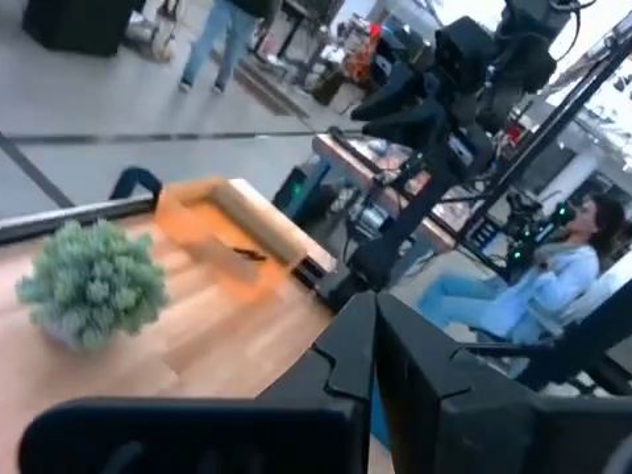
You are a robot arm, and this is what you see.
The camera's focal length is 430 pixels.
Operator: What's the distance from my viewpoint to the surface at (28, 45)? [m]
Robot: The camera is 2.849 m from the surface at (28, 45).
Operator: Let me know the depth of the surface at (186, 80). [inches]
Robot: Maybe 148.6 in.
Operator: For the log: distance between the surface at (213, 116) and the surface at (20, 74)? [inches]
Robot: Best guess: 56.1 in.
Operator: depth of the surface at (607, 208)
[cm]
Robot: Estimated at 212.8 cm.
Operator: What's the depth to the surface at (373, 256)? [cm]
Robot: That's 83.7 cm.
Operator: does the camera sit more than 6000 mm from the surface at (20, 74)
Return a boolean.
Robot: False
